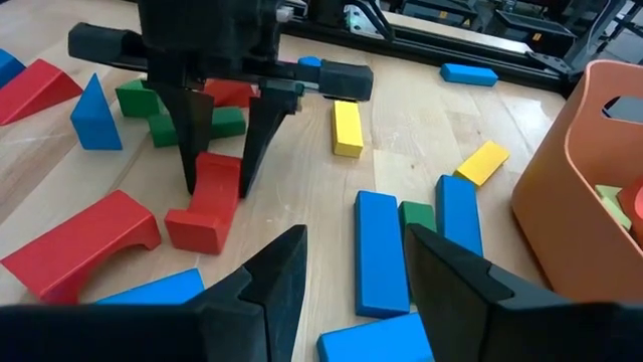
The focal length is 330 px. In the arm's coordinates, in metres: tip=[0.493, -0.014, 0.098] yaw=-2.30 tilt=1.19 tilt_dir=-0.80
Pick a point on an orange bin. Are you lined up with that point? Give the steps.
Orange bin: pixel (588, 155)
Where the gripper would land if lowered vertically: (316, 341)
Error right in the picture ≈ 0.233 m
Error up in the picture ≈ 0.156 m
Picture right, in the arm's axes = (cos(yaw), sin(yaw)) = (cos(-2.30), sin(-2.30)) = (-0.666, -0.746)
Picture up, in the arm's axes = (-sin(yaw), cos(yaw)) = (0.746, -0.666)
Move = error right · picture right + error up · picture up = 0.233 · (-0.666, -0.746) + 0.156 · (0.746, -0.666) = (-0.039, -0.278) m
Goal = tip + move = (0.493, -0.014) + (-0.039, -0.278) = (0.454, -0.292) m
Distance to move = √((-0.039)² + (-0.278)²) = 0.281 m
Lined up (within 0.02 m)? 0.281 ≥ 0.02, so no
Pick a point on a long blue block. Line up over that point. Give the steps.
Long blue block: pixel (383, 302)
Where the gripper would land if lowered vertically: (316, 341)
Error right in the picture ≈ 0.038 m
Error up in the picture ≈ 0.023 m
Picture right, in the arm's axes = (cos(yaw), sin(yaw)) = (cos(-2.30), sin(-2.30)) = (-0.666, -0.746)
Picture up, in the arm's axes = (-sin(yaw), cos(yaw)) = (0.746, -0.666)
Move = error right · picture right + error up · picture up = 0.038 · (-0.666, -0.746) + 0.023 · (0.746, -0.666) = (-0.008, -0.044) m
Goal = tip + move = (0.493, -0.014) + (-0.008, -0.044) = (0.485, -0.058) m
Distance to move = √((-0.008)² + (-0.044)²) = 0.045 m
Lined up to begin with (within 0.02 m)? 0.045 ≥ 0.02, so no
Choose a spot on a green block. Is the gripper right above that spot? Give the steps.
Green block: pixel (139, 101)
Where the gripper would land if lowered vertically: (316, 341)
Error right in the picture ≈ -0.153 m
Error up in the picture ≈ 0.173 m
Picture right, in the arm's axes = (cos(yaw), sin(yaw)) = (cos(-2.30), sin(-2.30)) = (-0.666, -0.746)
Picture up, in the arm's axes = (-sin(yaw), cos(yaw)) = (0.746, -0.666)
Move = error right · picture right + error up · picture up = -0.153 · (-0.666, -0.746) + 0.173 · (0.746, -0.666) = (0.231, -0.001) m
Goal = tip + move = (0.493, -0.014) + (0.231, -0.001) = (0.724, -0.015) m
Distance to move = √(0.231² + (-0.001)²) = 0.231 m
Lined up (within 0.02 m)? 0.231 ≥ 0.02, so no
